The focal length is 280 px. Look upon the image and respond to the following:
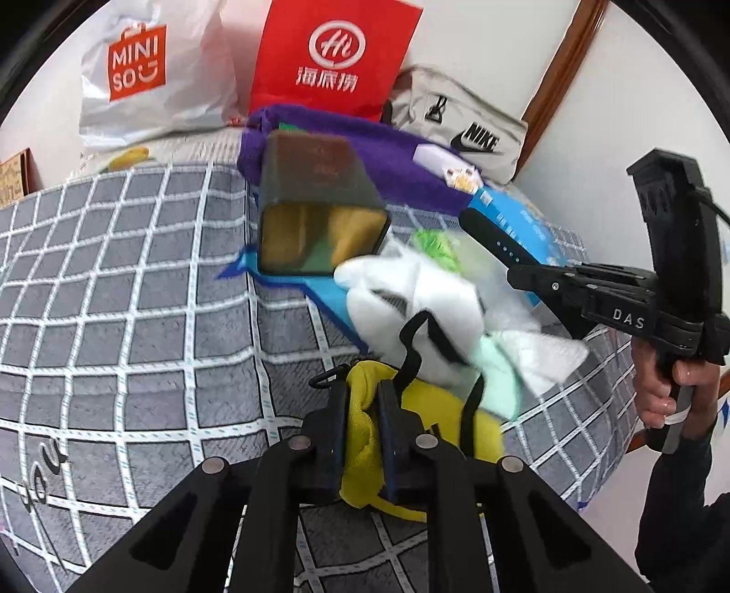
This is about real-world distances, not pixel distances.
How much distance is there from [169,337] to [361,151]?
1.167ft

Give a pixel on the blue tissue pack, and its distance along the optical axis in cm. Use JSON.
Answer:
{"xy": [525, 224], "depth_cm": 25.2}

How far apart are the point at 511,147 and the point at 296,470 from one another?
680mm

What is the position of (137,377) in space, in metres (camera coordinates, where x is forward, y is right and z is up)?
(0.113, -0.120, -0.033)

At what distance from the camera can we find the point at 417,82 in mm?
373

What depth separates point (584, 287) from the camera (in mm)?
125

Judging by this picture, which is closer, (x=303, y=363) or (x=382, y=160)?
(x=303, y=363)

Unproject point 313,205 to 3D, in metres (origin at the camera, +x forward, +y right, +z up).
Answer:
(0.147, -0.026, 0.062)

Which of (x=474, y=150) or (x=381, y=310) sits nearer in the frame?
(x=381, y=310)

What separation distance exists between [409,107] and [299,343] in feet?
1.597

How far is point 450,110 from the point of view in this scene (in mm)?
396

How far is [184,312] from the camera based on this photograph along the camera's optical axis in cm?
14.7

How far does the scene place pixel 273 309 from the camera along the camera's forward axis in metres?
0.170

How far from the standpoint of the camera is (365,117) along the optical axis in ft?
1.294

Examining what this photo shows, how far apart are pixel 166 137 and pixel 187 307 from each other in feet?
1.041

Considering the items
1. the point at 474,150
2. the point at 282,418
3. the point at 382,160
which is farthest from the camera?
the point at 474,150

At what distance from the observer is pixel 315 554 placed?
9.3 cm

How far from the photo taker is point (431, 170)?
1.269 feet
